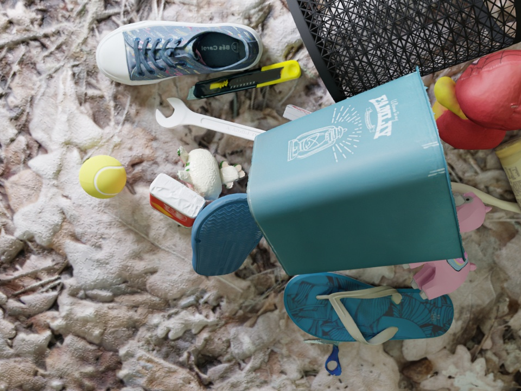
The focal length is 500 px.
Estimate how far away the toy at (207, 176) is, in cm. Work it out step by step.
Edges: (178, 147), (243, 177)
Actual size across the line of sight ≈ 10.7 cm
Size in pixels = √((243 - 178)² + (177 - 147)²) = 72 px
Distance = focal length · actual size / size in pixels = 500 · 10.7 / 72 = 74.3 cm
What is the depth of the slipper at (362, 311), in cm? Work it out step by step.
Edges: (284, 307), (453, 307)
Actual size across the line of sight ≈ 28.0 cm
Size in pixels = 453 - 284 = 169 px
Distance = focal length · actual size / size in pixels = 500 · 28.0 / 169 = 82.8 cm
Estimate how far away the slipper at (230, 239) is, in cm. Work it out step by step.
Edges: (228, 194), (228, 274)
Actual size across the line of sight ≈ 11.9 cm
Size in pixels = 274 - 194 = 80 px
Distance = focal length · actual size / size in pixels = 500 · 11.9 / 80 = 74.4 cm
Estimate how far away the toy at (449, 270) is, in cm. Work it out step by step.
Edges: (483, 202), (422, 297)
Actual size across the line of sight ≈ 16.9 cm
Size in pixels = √((483 - 422)² + (297 - 202)²) = 113 px
Distance = focal length · actual size / size in pixels = 500 · 16.9 / 113 = 74.8 cm
